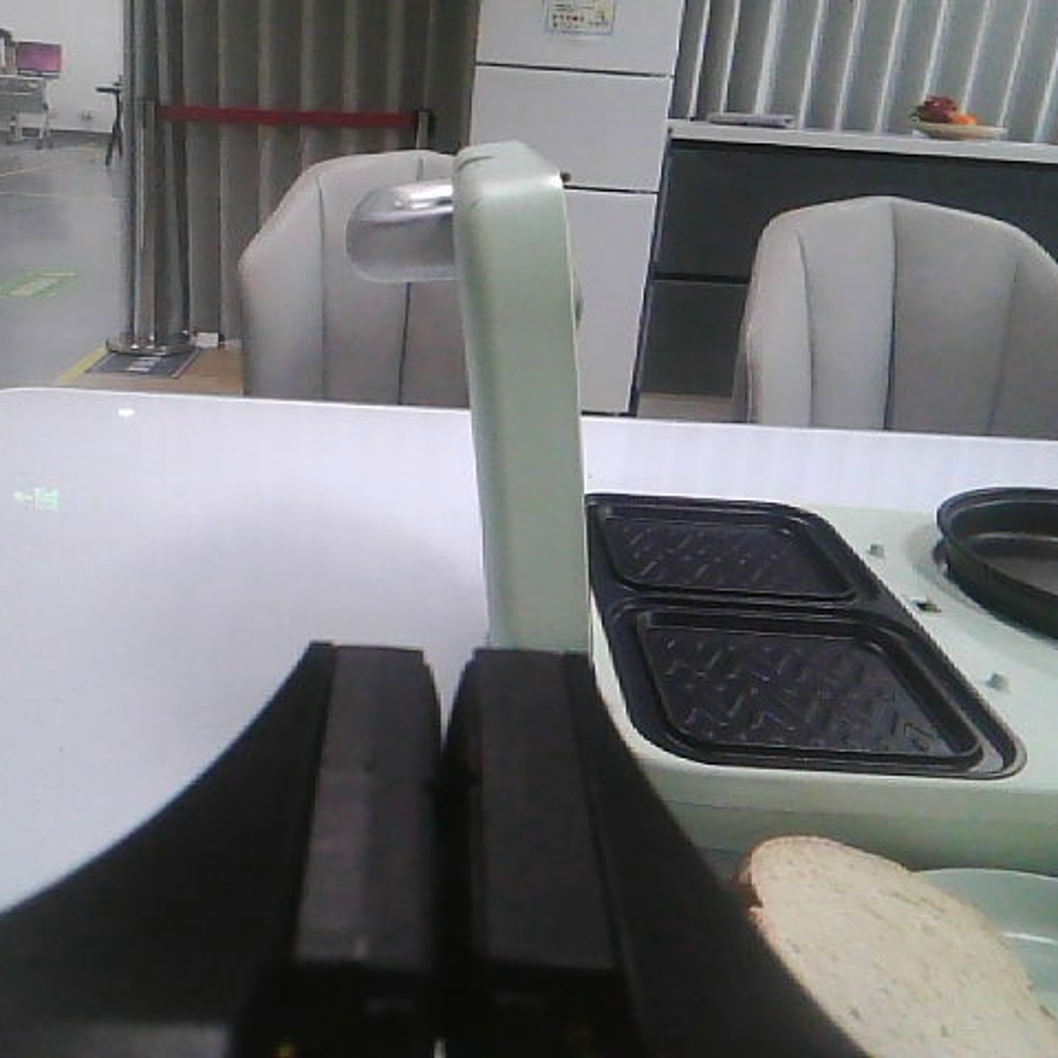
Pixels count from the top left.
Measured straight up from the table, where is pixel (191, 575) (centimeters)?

It's 0.0 cm up.

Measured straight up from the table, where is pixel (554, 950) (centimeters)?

It's 21.7 cm up.

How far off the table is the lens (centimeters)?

It's 27.0 cm up.

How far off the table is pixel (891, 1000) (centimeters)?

Its height is 3.5 cm.

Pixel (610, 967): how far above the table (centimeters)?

It's 21.7 cm up.

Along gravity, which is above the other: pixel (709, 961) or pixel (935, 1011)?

Pixel (709, 961) is higher.

